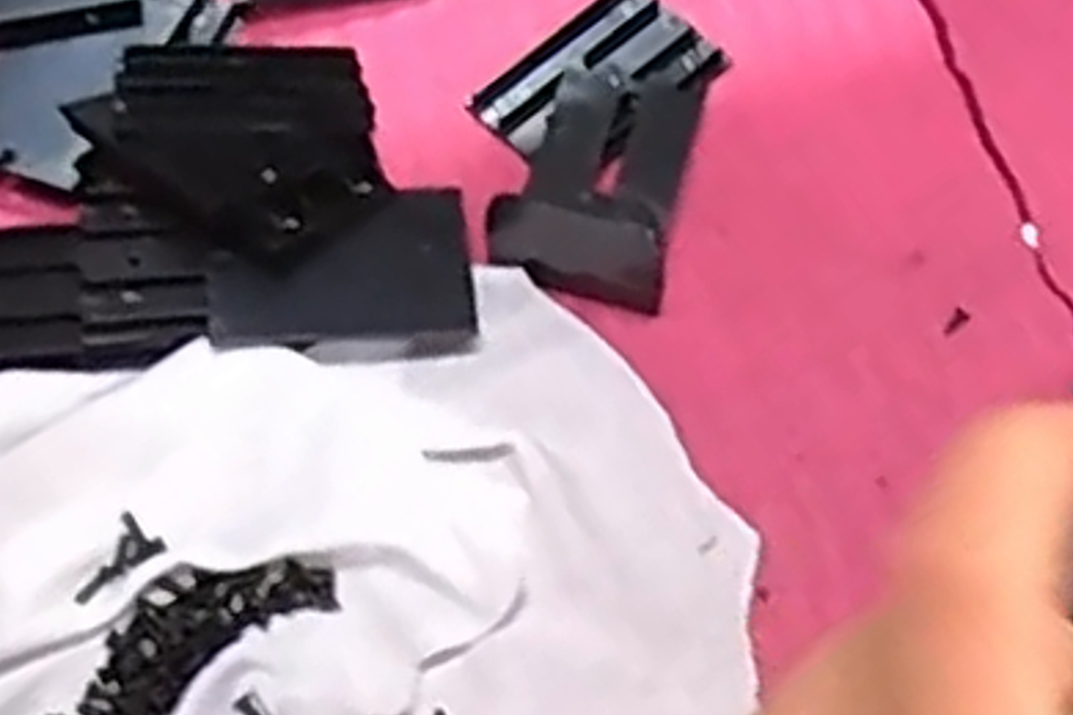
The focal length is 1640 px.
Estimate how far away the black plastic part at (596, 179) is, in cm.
36.3
